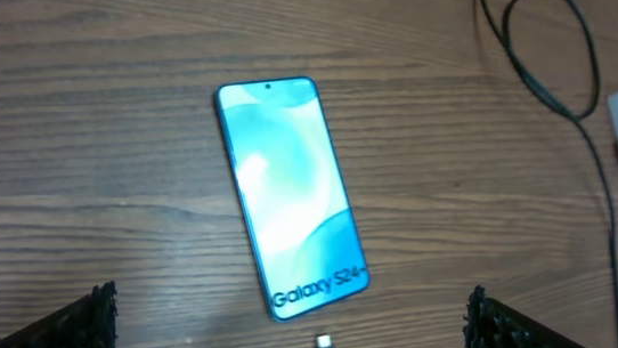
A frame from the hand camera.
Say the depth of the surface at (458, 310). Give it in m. Around 0.296 m.
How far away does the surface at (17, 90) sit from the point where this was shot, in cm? Roughly 20.1 cm from the viewpoint.
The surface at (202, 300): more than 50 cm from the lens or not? No
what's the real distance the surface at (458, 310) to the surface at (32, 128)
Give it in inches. I get 12.6 in.
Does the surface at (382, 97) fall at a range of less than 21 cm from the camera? No
